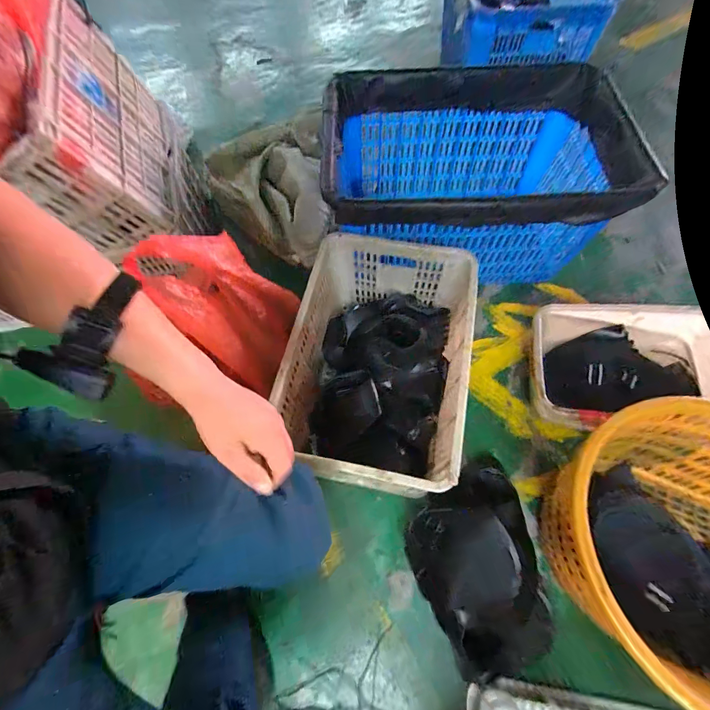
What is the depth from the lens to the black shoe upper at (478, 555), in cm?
73.5
